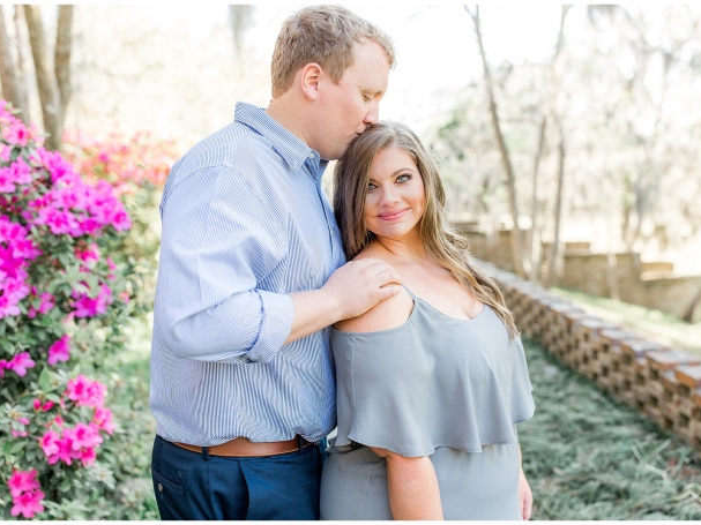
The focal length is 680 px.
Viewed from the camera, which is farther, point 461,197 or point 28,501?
point 461,197

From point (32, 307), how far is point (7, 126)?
2.38 feet

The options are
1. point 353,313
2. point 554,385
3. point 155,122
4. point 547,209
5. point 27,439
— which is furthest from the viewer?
point 547,209

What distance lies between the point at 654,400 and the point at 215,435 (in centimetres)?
334

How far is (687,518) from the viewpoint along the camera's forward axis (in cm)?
290

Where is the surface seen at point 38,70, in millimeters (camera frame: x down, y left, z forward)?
(-1191, 1936, 4258)

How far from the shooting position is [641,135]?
10553mm

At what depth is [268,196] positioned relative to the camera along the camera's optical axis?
4.72ft

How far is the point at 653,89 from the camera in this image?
30.6 feet

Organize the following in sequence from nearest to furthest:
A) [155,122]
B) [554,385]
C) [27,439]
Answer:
[27,439] < [554,385] < [155,122]

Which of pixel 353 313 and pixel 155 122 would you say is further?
pixel 155 122

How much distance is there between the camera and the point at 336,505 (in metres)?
1.63

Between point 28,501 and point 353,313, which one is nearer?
point 353,313

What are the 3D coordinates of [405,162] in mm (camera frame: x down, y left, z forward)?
(-248, -137, 1676)

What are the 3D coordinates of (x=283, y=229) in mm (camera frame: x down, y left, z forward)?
(-71, 143, 1454)

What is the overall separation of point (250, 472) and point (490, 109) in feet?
21.3

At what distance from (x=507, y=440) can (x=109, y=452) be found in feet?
6.08

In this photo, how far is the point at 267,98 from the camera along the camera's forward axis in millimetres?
10209

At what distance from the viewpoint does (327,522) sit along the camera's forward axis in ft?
5.38

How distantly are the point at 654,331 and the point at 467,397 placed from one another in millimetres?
6838

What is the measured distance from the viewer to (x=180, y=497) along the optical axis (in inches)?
62.4

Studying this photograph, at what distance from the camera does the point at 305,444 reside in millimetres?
1618

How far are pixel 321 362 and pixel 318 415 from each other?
0.40 feet
